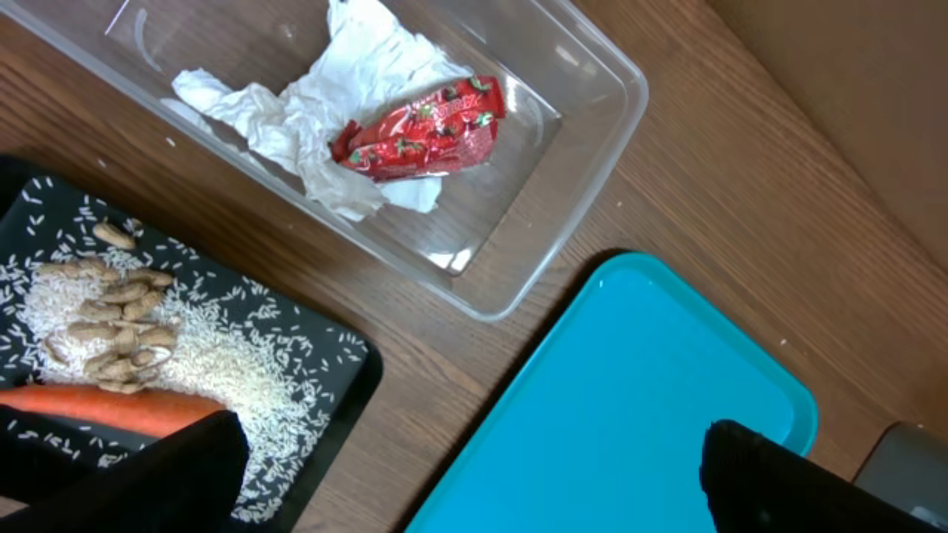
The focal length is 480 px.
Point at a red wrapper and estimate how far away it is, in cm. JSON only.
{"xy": [433, 138], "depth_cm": 30.8}
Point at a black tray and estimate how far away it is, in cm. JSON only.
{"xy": [31, 185], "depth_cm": 30.2}
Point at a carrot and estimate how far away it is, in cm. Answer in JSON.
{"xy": [153, 413], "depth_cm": 32.0}
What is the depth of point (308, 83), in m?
0.315
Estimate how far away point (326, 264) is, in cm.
35.8
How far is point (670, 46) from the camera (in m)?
0.405
